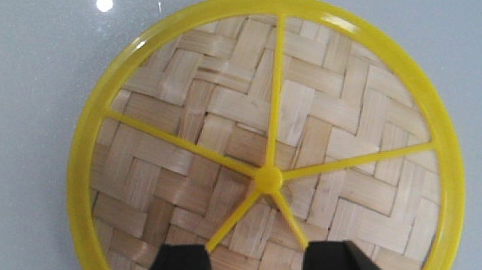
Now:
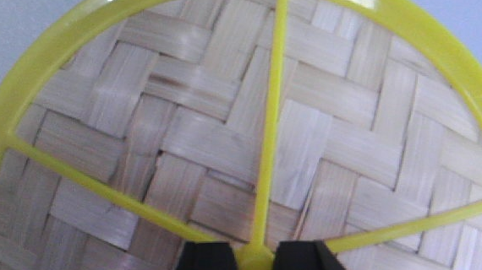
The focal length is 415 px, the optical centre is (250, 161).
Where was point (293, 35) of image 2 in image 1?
[287, 41]
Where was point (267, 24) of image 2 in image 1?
[271, 35]
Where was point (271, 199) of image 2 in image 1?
[277, 140]
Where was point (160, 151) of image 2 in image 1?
[206, 112]
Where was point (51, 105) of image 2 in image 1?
[134, 89]
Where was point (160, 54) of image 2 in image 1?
[204, 55]
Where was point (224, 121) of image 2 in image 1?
[246, 93]
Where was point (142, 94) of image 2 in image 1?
[194, 79]
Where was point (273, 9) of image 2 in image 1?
[275, 26]
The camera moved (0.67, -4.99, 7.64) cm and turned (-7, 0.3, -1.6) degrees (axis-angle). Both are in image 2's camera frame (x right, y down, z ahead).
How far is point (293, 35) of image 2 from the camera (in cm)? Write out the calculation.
Same point in image 1: (287, 41)
Lens distortion: small
With the camera's turn undone = (287, 41) rotated by (7, -0.3, 1.6) degrees = (291, -15)
Shift in y = -15 - 35 = -50 px
Pixels from centre = -15 - 161 = -176 px
Depth = (focal length * move down - pixels from centre * move ahead) / shift = (415 * (-4.99) - (-176) * 7.64) / (-50) = (-2070.85 - (-1344.64)) / (-50) = -726.21 / (-50) = 14.5 cm
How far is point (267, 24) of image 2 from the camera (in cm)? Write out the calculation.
Same point in image 1: (271, 35)
Lens distortion: small
With the camera's turn undone = (271, 35) rotated by (7, -0.3, 1.6) degrees = (274, -22)
Shift in y = -22 - 24 = -46 px
Pixels from centre = -22 - 161 = -183 px
Depth = (focal length * move down - pixels from centre * move ahead) / shift = (415 * (-4.99) - (-183) * 7.64) / (-46) = (-2070.85 - (-1398.12)) / (-46) = -672.73 / (-46) = 14.6 cm
